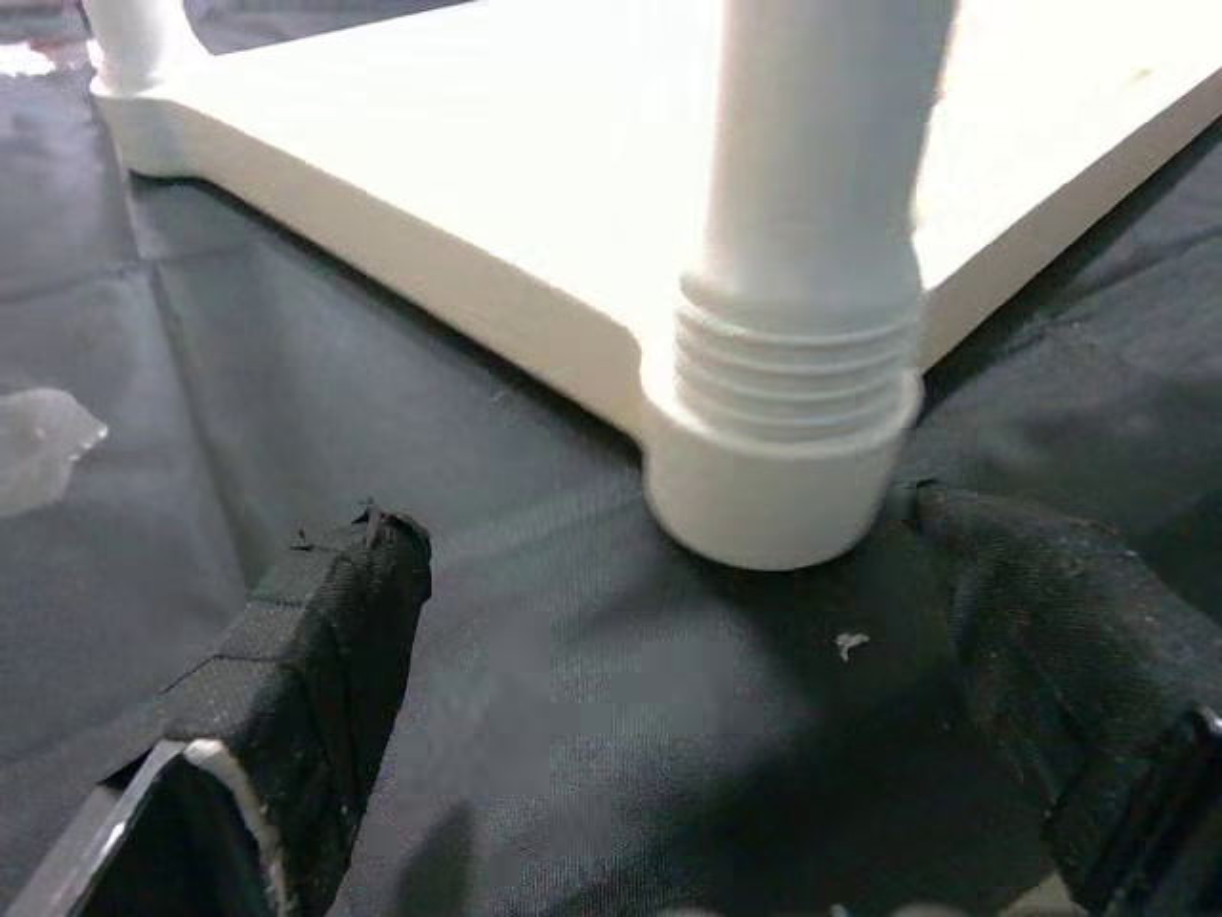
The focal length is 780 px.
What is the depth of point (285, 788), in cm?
6.7
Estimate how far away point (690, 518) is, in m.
0.161
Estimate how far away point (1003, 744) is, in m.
0.083
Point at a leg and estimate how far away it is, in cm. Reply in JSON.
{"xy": [802, 356], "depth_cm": 12.6}
